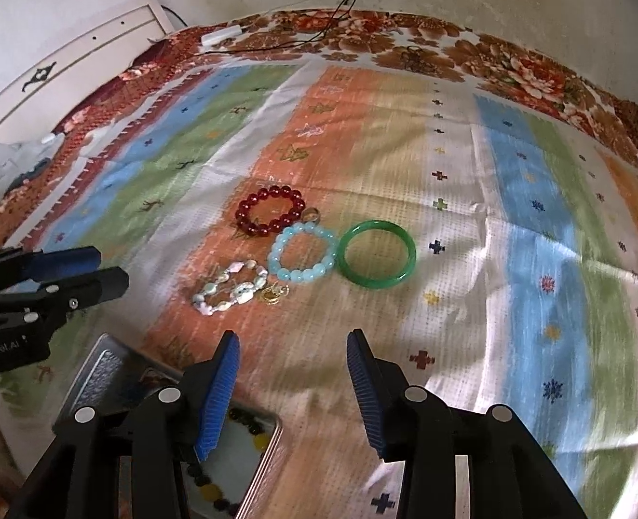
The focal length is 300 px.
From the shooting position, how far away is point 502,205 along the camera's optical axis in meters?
0.301

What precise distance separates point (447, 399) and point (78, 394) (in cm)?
26.7

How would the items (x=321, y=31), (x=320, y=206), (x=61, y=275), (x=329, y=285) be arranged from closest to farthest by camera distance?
1. (x=61, y=275)
2. (x=329, y=285)
3. (x=320, y=206)
4. (x=321, y=31)

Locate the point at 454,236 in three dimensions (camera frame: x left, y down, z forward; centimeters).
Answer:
(-13.9, -2.4, 28.1)

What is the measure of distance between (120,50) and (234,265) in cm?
108.5

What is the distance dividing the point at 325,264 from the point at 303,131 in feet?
0.774

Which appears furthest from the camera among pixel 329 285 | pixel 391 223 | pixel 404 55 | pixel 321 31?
pixel 321 31

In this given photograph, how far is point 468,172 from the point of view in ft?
1.113

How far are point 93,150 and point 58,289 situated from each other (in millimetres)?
541

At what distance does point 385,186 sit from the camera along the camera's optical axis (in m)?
0.324

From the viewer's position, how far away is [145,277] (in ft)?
0.866

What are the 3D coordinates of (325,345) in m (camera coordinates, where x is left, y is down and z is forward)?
(-0.006, 0.068, 0.227)

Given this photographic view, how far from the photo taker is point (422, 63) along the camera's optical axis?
58.0cm

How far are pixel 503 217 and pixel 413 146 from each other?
15.5 cm

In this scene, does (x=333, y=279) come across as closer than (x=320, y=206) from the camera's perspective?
Yes

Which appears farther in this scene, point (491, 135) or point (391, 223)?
point (491, 135)

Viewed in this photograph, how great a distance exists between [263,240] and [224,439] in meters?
0.189

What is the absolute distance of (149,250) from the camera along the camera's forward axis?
28.4 centimetres

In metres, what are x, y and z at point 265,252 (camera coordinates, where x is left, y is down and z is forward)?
(0.051, -0.007, 0.283)

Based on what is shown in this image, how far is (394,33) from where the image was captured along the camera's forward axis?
0.656m

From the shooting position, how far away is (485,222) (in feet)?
0.936

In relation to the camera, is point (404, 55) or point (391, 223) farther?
point (404, 55)

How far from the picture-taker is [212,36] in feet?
2.470
